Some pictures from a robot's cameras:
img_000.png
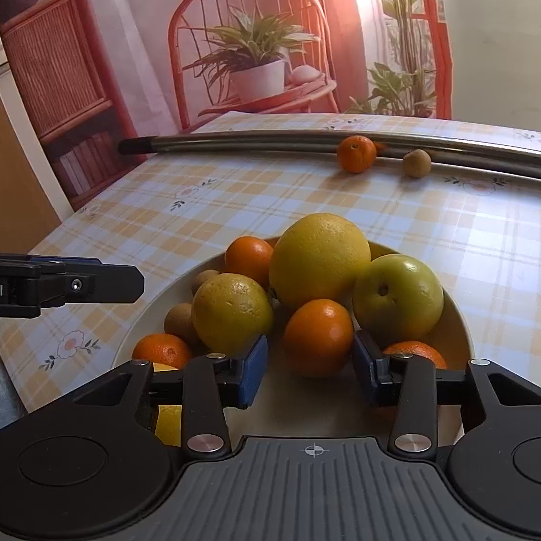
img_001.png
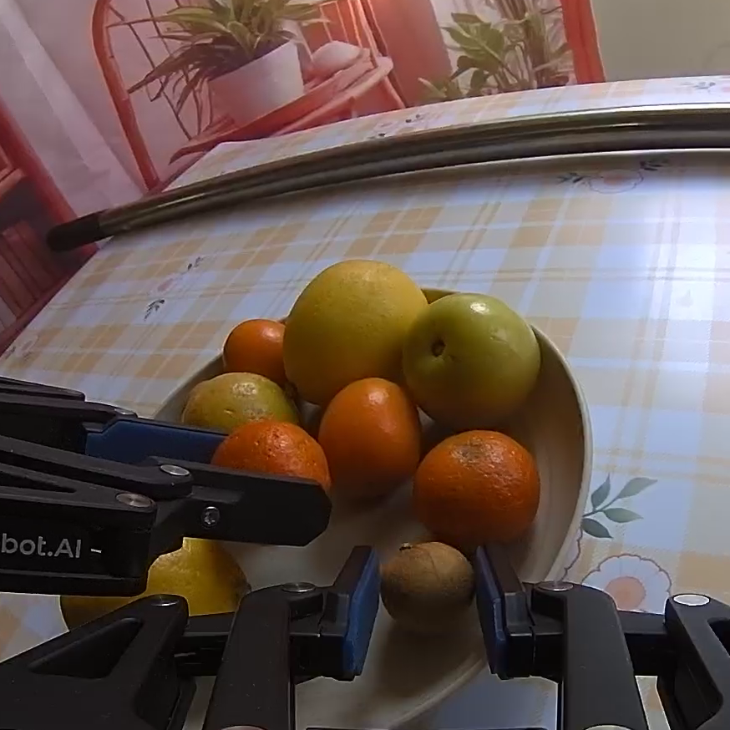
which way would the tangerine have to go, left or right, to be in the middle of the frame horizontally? left
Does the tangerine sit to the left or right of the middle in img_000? right
